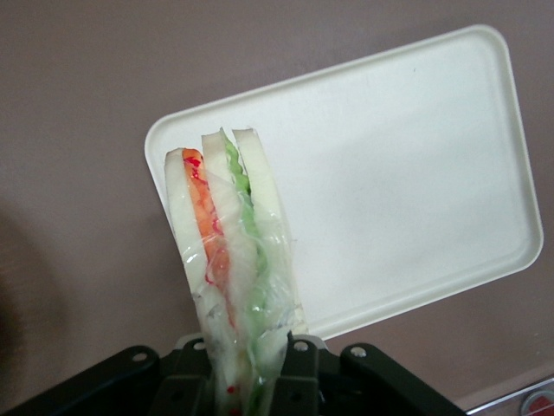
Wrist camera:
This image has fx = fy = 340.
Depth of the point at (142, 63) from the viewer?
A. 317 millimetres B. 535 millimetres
A.
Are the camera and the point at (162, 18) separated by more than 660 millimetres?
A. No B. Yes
A.
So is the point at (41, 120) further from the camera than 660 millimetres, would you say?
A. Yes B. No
B.
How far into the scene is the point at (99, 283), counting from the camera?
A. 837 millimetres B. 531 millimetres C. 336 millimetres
C.
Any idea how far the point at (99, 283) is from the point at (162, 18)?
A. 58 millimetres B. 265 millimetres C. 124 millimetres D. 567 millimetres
B.
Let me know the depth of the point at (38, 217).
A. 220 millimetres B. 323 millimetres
B.
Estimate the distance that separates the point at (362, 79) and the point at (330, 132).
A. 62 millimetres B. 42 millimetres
A.
